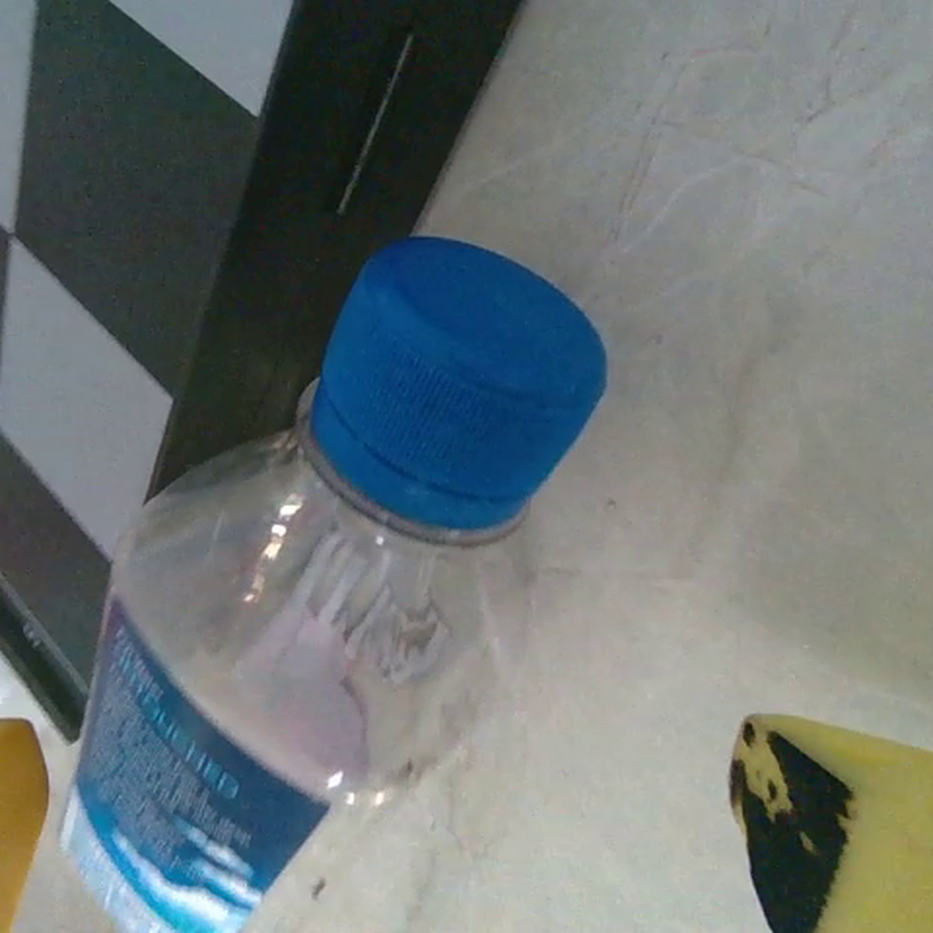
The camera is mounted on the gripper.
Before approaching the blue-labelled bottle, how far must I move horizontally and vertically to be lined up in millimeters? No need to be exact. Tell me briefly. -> I'd say 9mm to the left and 15mm up.
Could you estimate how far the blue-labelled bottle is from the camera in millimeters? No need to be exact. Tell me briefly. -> Approximately 92mm.
